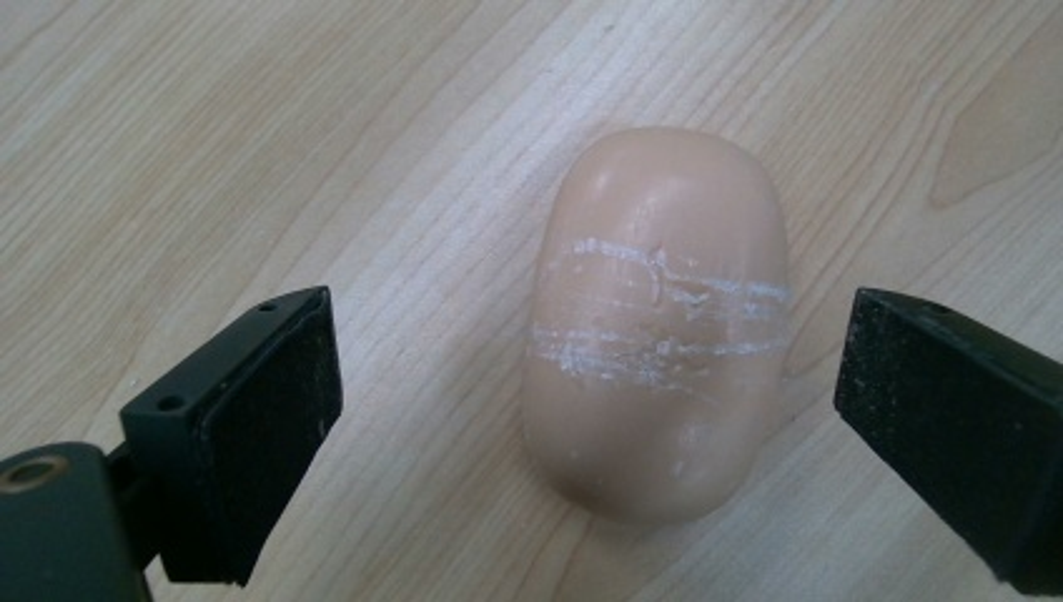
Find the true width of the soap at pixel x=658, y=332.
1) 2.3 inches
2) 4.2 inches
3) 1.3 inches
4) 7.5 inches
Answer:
1
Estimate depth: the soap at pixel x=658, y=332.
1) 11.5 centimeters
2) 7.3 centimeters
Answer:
1
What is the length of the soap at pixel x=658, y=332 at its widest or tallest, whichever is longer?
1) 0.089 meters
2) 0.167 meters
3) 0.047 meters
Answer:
1
